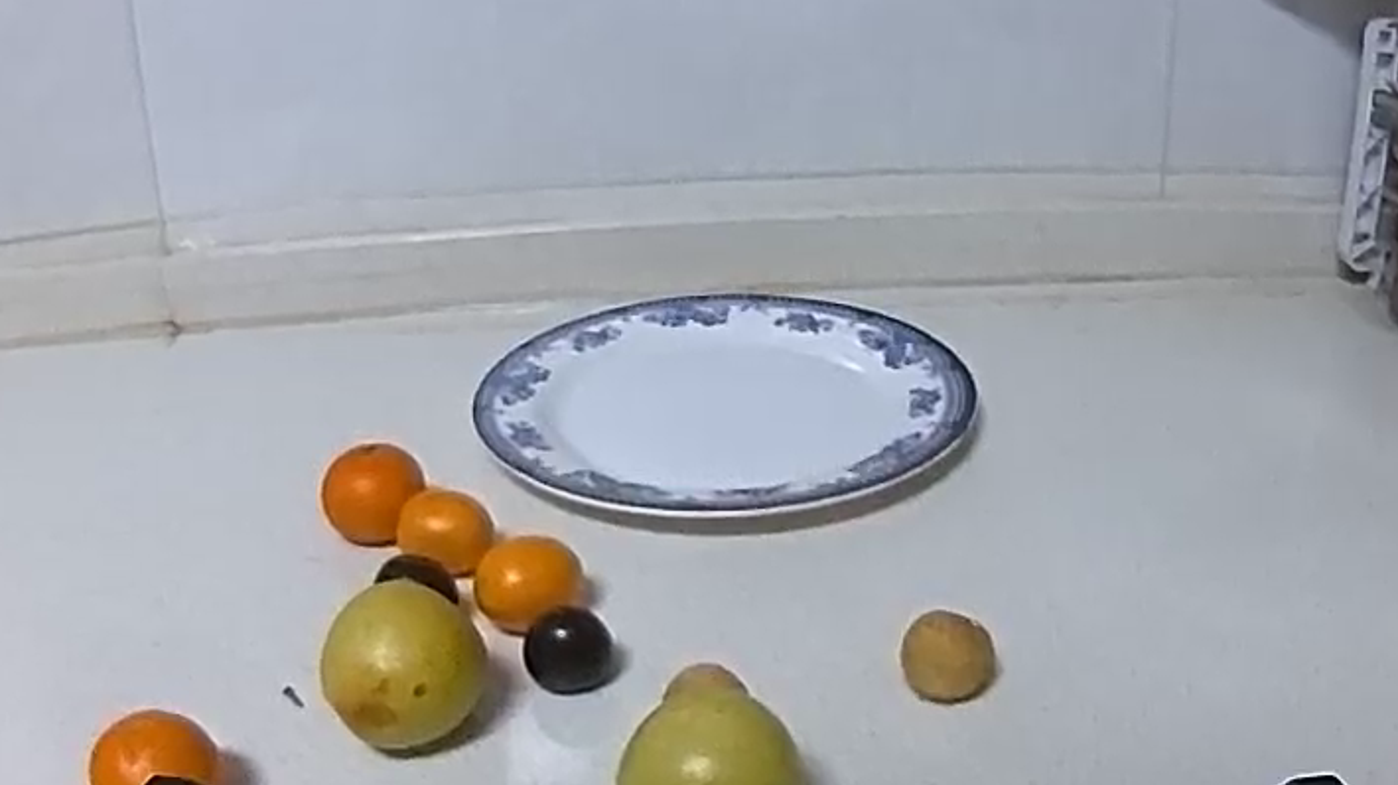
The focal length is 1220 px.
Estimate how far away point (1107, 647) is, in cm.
38.3
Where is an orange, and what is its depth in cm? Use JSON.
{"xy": [369, 484], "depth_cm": 43.4}
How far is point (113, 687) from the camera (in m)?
0.362
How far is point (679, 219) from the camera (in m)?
0.654
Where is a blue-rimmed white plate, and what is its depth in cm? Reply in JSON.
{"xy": [699, 405], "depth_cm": 53.9}
